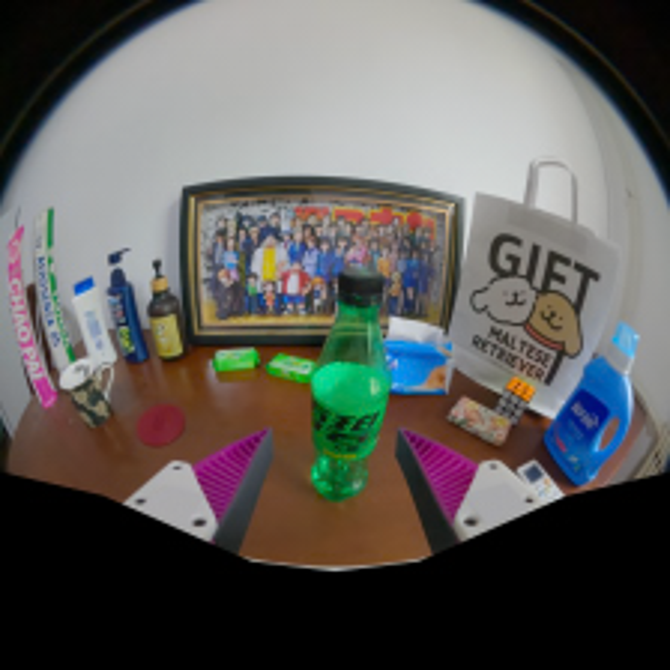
Question: For a robot that picked up the green bottle at (351, 378), which way would it carry it to reach the dark bottle at (163, 309), left or right in the frame?
Answer: left

Question: Is the green bottle at (351, 378) narrow enough to fit between gripper fingers opened all the way to 20 mm? (Y/N)
Answer: N

Question: Moving the dark bottle at (163, 309) so it sits at the green bottle at (351, 378): farther from the camera, or closer to the camera?
Answer: closer

